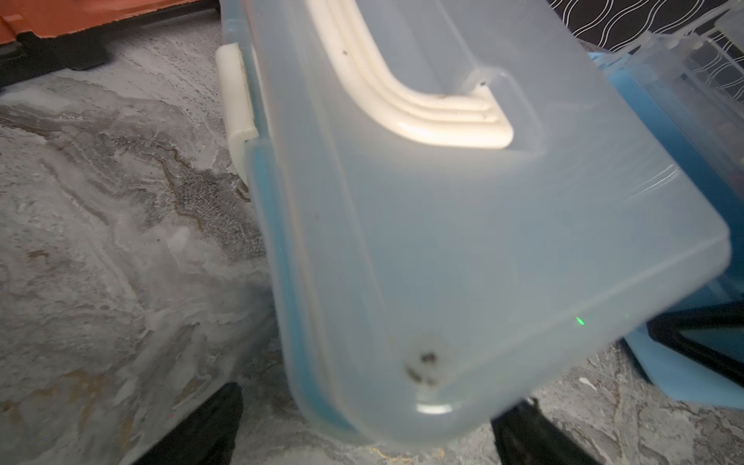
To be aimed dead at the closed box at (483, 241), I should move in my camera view up.
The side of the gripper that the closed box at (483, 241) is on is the right.
